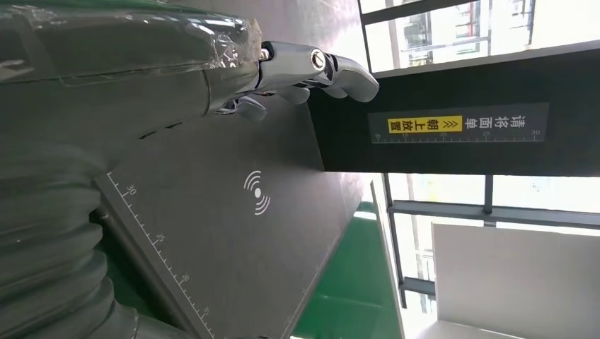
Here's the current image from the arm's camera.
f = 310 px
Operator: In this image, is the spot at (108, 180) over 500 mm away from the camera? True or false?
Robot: False.
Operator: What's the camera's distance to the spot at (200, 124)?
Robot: I'd estimate 293 mm.
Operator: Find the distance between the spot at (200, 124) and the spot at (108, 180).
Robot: I get 101 mm.
